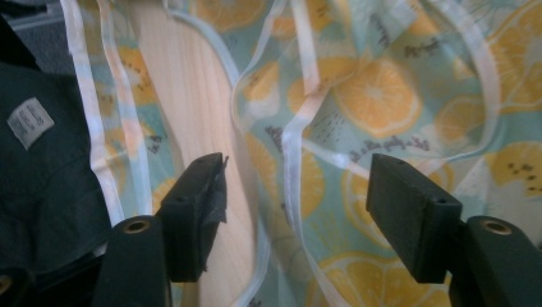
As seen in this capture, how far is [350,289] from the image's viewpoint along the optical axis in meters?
0.100

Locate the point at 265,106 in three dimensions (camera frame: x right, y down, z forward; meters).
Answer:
(-0.003, -0.024, 0.145)

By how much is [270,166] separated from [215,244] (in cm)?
4.4

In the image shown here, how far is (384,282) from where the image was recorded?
0.101 meters

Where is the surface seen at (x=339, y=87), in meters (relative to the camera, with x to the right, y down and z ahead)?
(0.038, -0.037, 0.155)

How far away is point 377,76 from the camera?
155mm

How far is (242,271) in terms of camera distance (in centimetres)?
12.3

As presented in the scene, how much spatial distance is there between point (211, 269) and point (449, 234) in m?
0.095

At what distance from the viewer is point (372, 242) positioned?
107 millimetres

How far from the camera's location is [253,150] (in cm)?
13.4

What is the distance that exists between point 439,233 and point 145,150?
0.437 ft

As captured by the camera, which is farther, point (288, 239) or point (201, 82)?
point (201, 82)

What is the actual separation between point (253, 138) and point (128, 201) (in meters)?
0.064

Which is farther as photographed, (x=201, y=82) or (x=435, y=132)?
(x=201, y=82)

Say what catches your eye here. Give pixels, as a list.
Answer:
- white label (28, 122)
- strap (292, 147)

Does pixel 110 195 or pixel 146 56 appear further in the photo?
pixel 146 56

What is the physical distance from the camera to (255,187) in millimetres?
125

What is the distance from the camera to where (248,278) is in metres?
0.122
